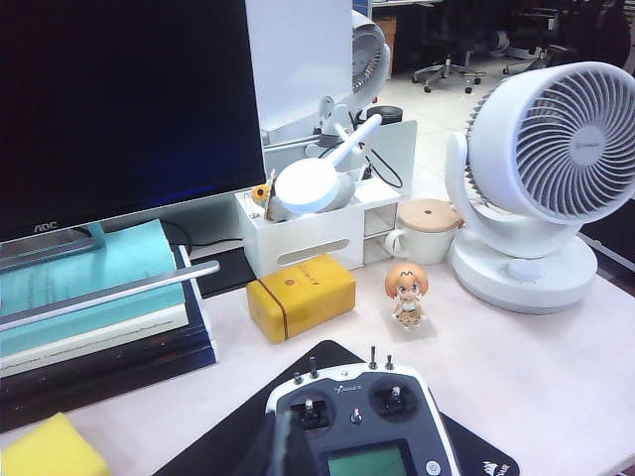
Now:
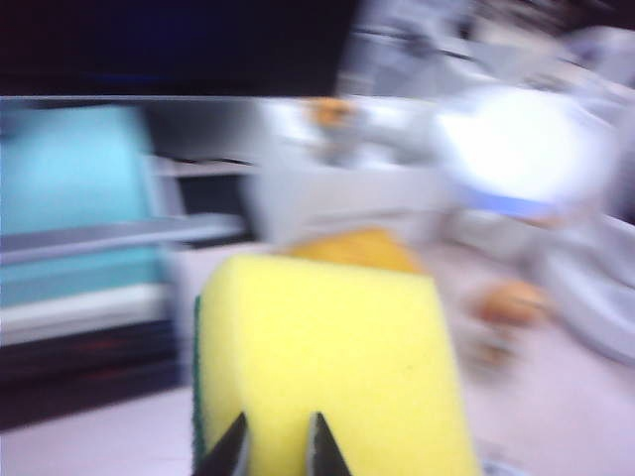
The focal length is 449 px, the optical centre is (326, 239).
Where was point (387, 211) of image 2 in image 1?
[329, 245]
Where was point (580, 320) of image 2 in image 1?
[480, 288]
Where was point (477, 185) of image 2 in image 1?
[287, 203]
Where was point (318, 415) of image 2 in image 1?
moved
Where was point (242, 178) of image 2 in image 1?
[245, 249]
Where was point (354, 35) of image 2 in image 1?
[262, 151]
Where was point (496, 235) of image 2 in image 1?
[416, 246]
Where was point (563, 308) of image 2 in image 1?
[469, 284]
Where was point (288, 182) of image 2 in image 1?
[256, 238]
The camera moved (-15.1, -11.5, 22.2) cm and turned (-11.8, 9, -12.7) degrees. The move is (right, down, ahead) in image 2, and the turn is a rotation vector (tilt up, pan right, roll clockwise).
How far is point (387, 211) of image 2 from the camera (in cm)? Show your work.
In image 1: (329, 245)
Lens distortion: small
With the camera's turn undone = (329, 245) rotated by (11.8, -9, 12.7) degrees = (267, 144)
Shift in x = 267 - 387 = -120 px
Pixels from centre = 267 - 326 = -59 px
Depth = (focal length × move right - pixels from centre × move ahead) / shift = (449 × (-15.1) - (-59) × 22.2) / (-120) = (-6779.9 - (-1309.8)) / (-120) = -5470.1 / (-120) = 45.6 cm
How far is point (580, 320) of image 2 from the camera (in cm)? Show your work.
In image 1: (480, 288)
Lens distortion: small
With the camera's turn undone = (480, 288) rotated by (11.8, -9, 12.7) degrees = (400, 219)
Shift in x = 400 - 580 = -180 px
Pixels from centre = 400 - 326 = 74 px
Depth = (focal length × move right - pixels from centre × move ahead) / shift = (449 × (-15.1) - 74 × 22.2) / (-180) = (-6779.9 - 1642.8) / (-180) = -8422.7 / (-180) = 46.8 cm
